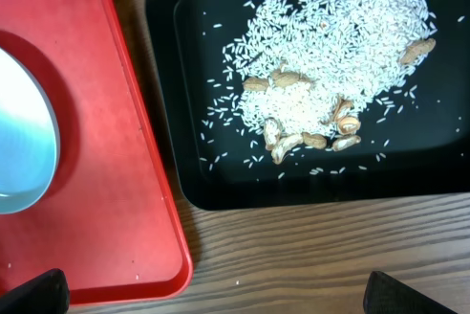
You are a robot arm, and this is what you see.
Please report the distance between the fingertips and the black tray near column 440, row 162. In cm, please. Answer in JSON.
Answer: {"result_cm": 25.8}
